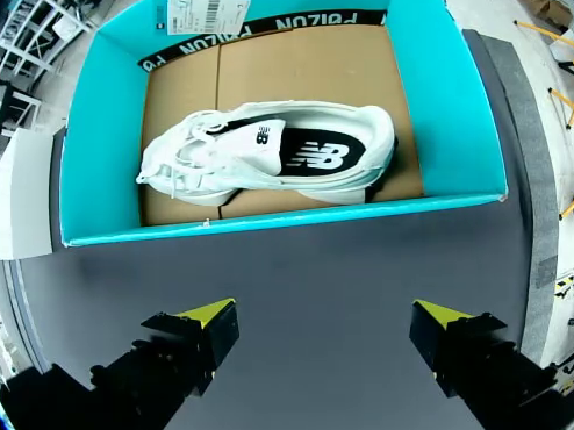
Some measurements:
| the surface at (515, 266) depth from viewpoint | 0.236 m. |
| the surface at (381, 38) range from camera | 0.265 m. |
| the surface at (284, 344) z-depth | 0.295 m. |
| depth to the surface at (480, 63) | 0.243 m. |
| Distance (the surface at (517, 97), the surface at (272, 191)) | 0.434 m. |
